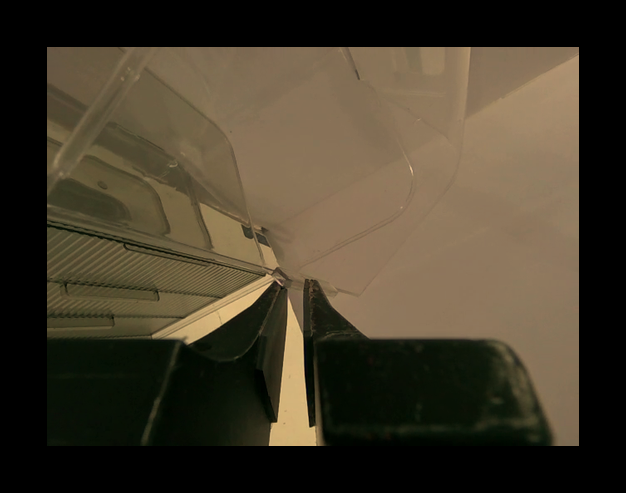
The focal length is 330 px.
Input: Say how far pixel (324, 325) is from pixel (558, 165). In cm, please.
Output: 75.3 cm
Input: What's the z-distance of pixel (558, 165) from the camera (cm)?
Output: 63.3 cm
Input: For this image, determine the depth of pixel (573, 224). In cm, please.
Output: 60.1 cm
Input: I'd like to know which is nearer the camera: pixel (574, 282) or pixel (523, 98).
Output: Pixel (574, 282)
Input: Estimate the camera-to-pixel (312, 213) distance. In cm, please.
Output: 81.5 cm
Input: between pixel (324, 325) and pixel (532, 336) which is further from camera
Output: Pixel (532, 336)
